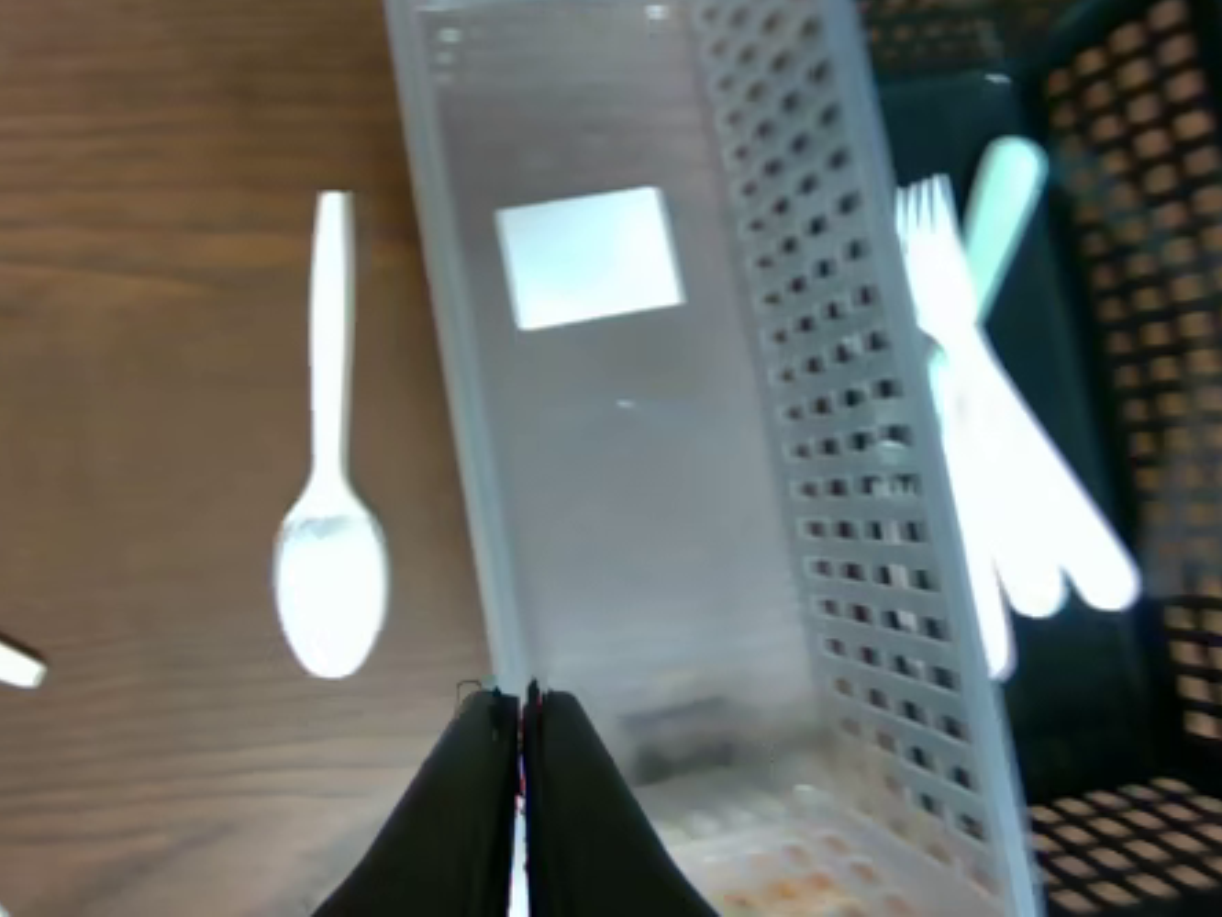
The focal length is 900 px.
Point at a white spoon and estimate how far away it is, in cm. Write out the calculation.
Pixel: (328, 560)
Opposite edges: (330, 194), (330, 676)
Span in pixels = 676 − 194 = 482 px
Real span ≈ 16.8 cm
Distance from the camera = focal length × real span / span in pixels = 900 × 16.8 / 482 = 31.4 cm
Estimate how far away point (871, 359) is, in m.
0.256
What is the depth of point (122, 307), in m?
0.310
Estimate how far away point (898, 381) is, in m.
0.245
